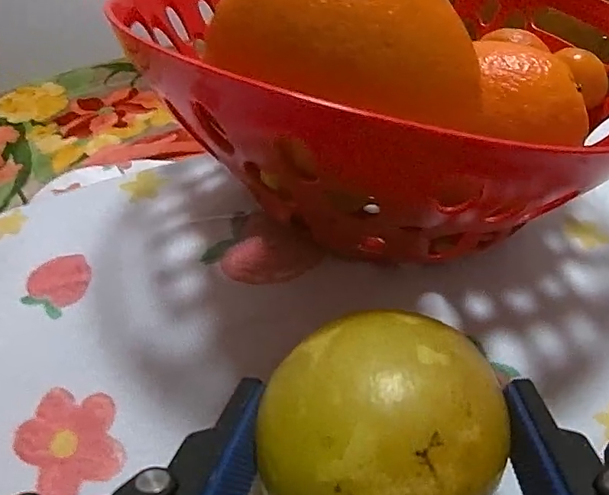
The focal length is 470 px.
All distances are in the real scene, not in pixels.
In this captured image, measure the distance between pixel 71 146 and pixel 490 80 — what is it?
2.941ft

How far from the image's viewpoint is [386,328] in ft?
0.335

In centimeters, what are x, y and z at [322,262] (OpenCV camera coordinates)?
(0.7, 0.6, 19.9)

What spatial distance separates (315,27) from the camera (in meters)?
0.105

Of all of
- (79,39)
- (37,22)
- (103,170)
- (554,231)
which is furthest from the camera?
(79,39)

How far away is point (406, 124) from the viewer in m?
0.096

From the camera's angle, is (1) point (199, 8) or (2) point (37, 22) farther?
(2) point (37, 22)

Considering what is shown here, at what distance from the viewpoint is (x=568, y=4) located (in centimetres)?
21.7

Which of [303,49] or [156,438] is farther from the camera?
[156,438]

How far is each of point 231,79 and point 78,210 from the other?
0.168 m

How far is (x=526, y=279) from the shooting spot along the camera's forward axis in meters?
0.189

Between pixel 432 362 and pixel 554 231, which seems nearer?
pixel 432 362

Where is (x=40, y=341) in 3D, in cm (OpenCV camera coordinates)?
(-11.1, 3.7, 16.9)

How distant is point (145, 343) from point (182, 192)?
0.310 feet

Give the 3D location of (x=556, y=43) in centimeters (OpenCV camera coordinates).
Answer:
(14.0, -12.2, 22.5)

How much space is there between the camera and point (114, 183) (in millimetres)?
247

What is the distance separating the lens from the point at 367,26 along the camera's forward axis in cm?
10.6

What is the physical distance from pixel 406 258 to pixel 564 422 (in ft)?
0.290

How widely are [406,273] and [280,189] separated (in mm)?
75

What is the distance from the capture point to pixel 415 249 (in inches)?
6.84

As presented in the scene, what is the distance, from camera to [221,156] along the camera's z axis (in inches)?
5.87

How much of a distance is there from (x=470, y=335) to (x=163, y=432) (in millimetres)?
117

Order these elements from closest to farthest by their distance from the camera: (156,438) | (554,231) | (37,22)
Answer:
(156,438) < (554,231) < (37,22)
